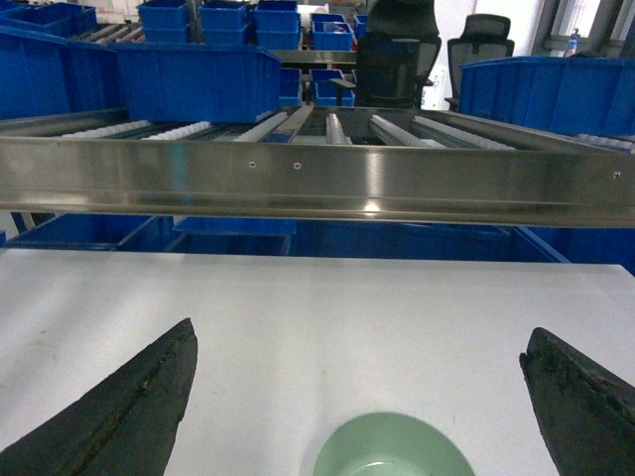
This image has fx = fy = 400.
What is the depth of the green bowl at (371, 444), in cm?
32.9
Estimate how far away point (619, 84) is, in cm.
97.5
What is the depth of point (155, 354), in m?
0.08
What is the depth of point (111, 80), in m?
1.03
